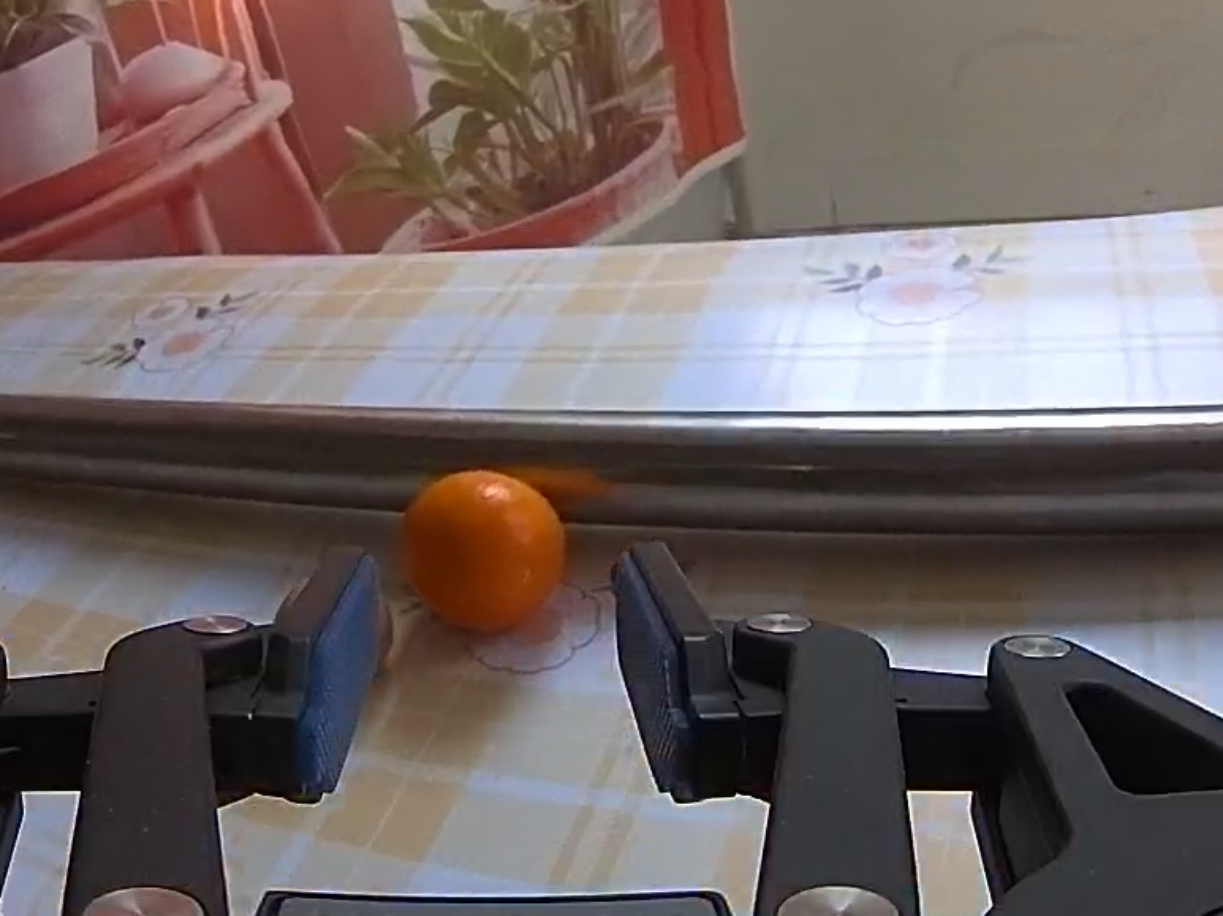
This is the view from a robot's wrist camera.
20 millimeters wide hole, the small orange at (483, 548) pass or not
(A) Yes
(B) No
B
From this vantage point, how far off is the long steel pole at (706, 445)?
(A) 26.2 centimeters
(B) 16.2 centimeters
A
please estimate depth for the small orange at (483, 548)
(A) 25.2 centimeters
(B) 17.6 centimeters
A
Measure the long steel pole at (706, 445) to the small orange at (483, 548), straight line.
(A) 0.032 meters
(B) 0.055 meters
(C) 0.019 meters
B
